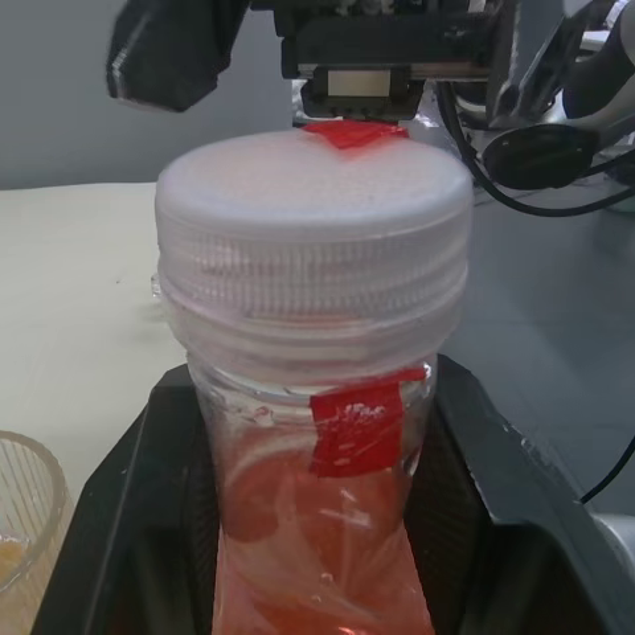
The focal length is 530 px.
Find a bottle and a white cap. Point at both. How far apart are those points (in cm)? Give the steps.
Bottle: at (302, 393), depth: about 5.8 cm
White cap: at (343, 258), depth: about 5.2 cm
Difference in the image plane: about 1.5 cm
Depth difference = 5.8 - 5.2 = 0.6 cm
Straight-line distance = sqrt(difference in the image plane^2 + depth difference^2) = sqrt(1.5^2 + 0.6^2) = 1.6 cm
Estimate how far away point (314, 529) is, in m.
0.068
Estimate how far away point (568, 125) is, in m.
0.302
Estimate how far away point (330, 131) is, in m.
0.070
